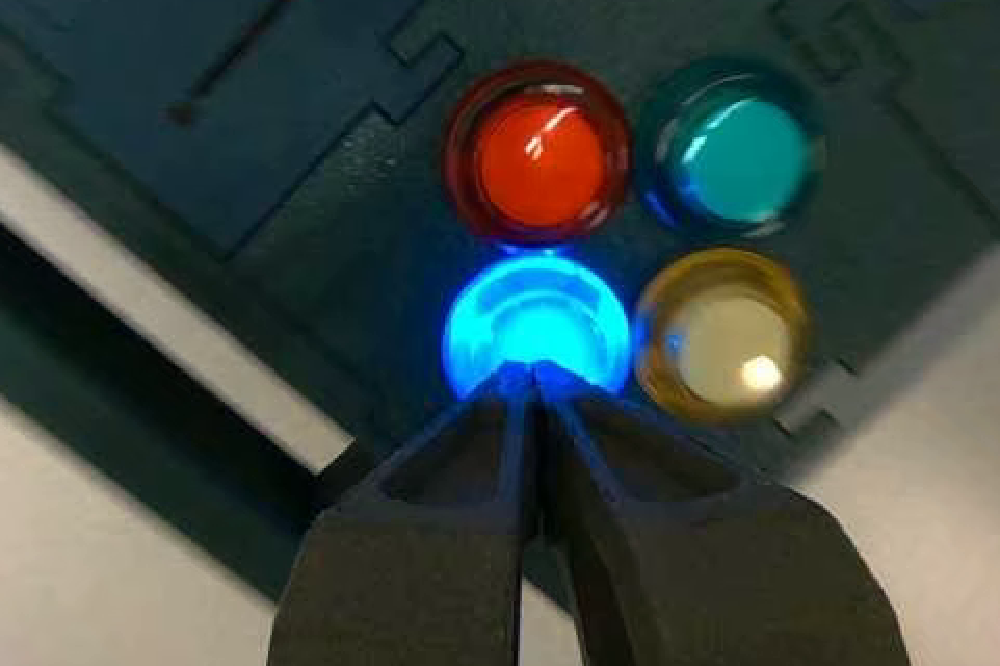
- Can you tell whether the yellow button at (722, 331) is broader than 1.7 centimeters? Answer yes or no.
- Yes.
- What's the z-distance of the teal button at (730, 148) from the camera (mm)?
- 146 millimeters.
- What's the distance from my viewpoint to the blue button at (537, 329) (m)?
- 0.15 meters.
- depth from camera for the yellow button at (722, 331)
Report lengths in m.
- 0.16 meters.
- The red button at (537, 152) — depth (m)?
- 0.14 meters.
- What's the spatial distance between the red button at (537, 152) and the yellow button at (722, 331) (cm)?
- 5 centimeters.
